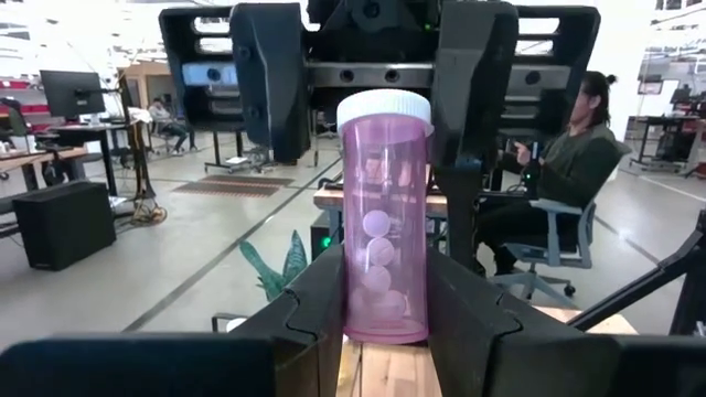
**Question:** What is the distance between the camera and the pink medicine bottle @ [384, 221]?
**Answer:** Approx. 3.7 in.

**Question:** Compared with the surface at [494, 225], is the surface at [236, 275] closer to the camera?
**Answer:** No.

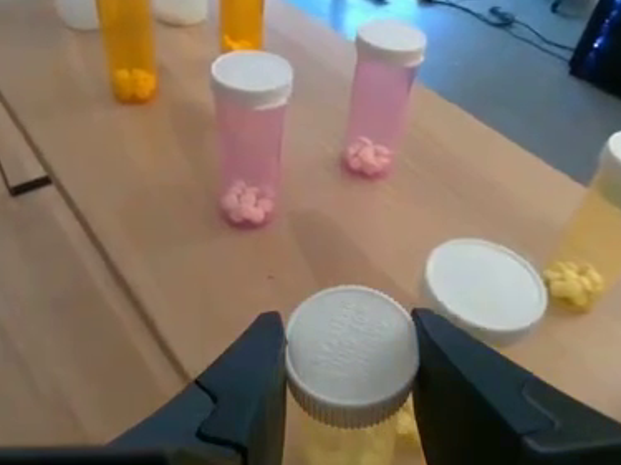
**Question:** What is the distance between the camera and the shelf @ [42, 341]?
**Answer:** Approx. 12.8 in.

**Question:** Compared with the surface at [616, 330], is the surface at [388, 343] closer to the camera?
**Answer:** Yes.

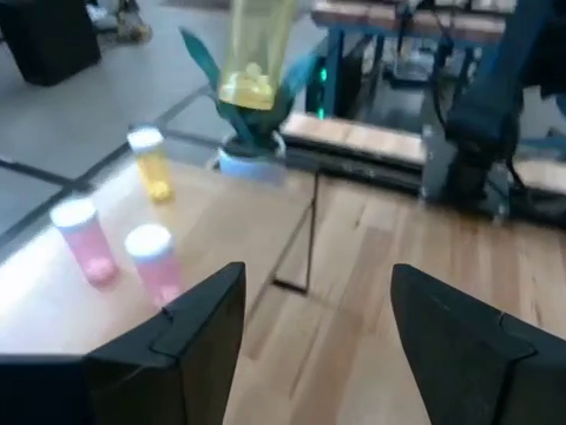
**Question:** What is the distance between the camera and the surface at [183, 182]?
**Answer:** Approx. 14.8 in.

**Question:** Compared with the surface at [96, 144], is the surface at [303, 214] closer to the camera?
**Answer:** Yes.

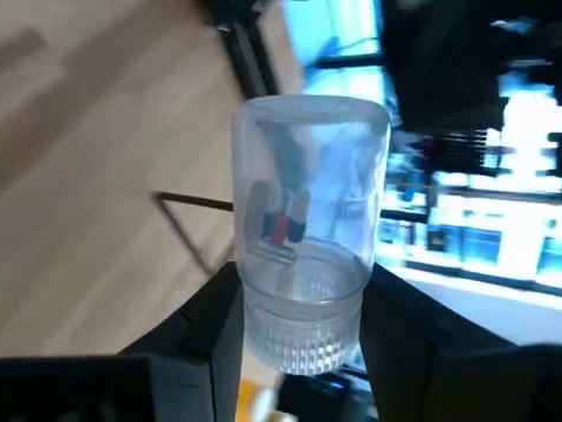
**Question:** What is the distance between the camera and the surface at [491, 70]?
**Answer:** Approx. 6.3 in.

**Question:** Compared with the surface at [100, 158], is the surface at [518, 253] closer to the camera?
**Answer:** No.

